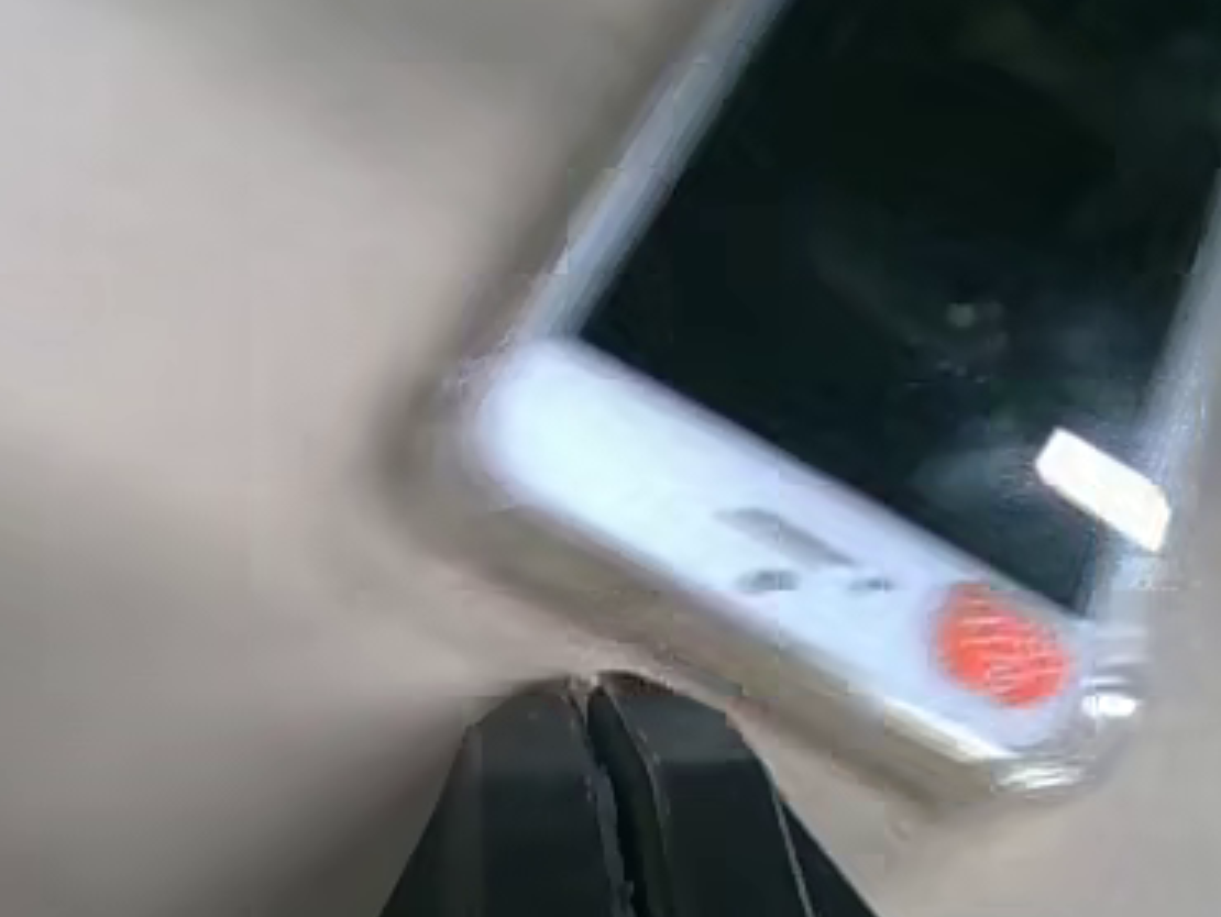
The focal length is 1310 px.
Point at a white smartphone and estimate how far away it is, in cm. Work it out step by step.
Position in the image: (853, 371)
Endpoints: (590, 201), (1210, 363)
Apparent size = sqrt((1210 - 590)^2 + (363 - 201)^2) = 641 px
Physical size: about 6.2 cm
Depth = focal length * physical size / apparent size = 1310 * 6.2 / 641 = 12.7 cm
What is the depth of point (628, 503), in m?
0.106
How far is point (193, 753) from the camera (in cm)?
9.9
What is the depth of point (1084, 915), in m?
0.108
